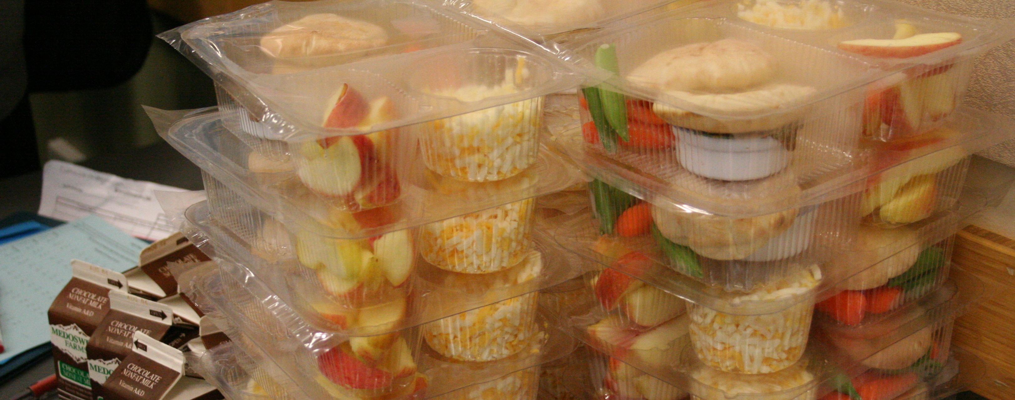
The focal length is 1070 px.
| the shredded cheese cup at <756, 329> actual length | 7 centimeters |
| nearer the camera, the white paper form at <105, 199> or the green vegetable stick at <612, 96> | the green vegetable stick |
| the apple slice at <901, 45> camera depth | 63 centimeters |
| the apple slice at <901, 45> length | 7 centimeters |
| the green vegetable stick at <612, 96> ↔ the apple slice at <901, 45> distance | 17 centimeters |
